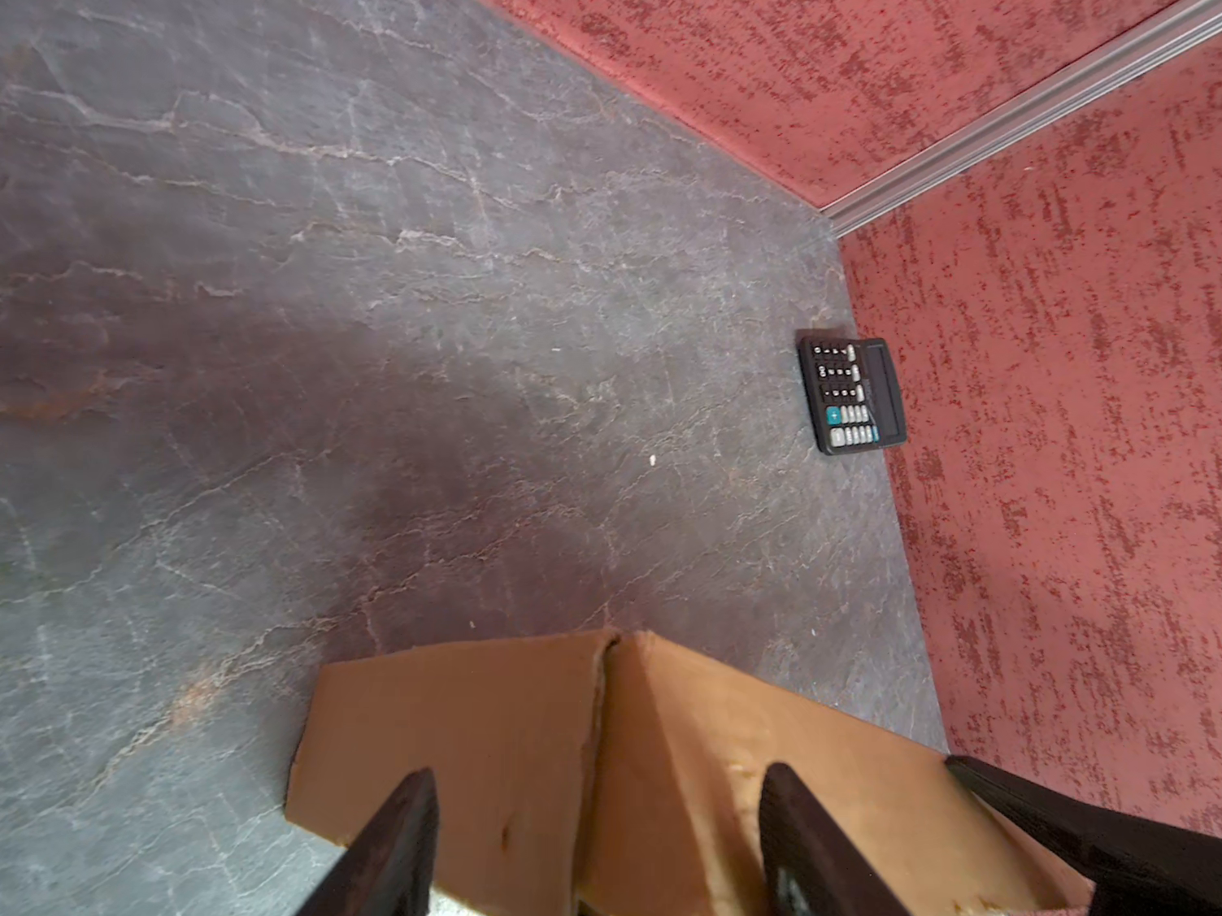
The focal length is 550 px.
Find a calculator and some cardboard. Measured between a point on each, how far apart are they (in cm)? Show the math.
Calculator: at (850, 371), depth ≈ 59.8 cm
Cardboard: at (600, 746), depth ≈ 10.3 cm
Gap across the image ≈ 31.8 cm
Depth gap = 59.8 - 10.3 = 49.5 cm
Distance = sqrt(gap across the image^2 + depth gap^2) = sqrt(31.8^2 + 49.5^2) = 58.8 cm
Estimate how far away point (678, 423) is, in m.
0.41
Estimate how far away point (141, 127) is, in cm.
20.8
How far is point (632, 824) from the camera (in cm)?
9.3
